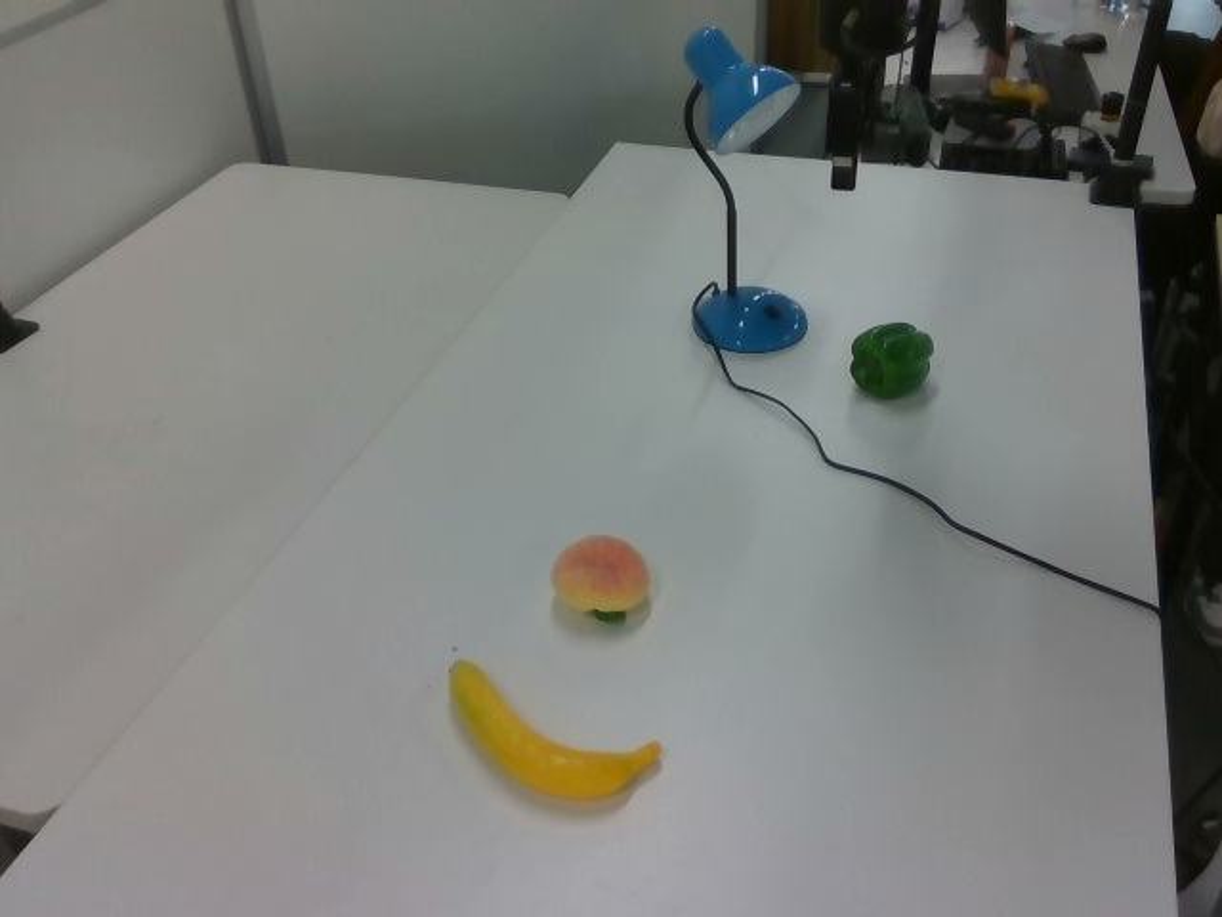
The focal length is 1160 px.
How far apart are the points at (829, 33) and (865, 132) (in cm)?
14.3
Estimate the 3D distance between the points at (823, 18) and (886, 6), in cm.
5.5
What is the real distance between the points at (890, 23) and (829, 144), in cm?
10.6
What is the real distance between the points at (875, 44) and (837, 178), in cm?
11.7
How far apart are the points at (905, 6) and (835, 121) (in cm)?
10.8
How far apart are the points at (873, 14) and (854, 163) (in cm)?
12.6
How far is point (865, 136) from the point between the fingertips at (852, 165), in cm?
4.5
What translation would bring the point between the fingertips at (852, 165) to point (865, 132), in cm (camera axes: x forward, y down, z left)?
2.2, -3.6, -1.7
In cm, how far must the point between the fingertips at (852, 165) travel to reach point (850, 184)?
5.1
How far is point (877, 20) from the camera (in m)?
0.960
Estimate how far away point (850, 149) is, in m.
0.995
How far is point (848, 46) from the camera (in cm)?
97.8
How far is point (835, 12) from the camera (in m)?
0.968
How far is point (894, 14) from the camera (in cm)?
96.2
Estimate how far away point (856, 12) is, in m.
0.969
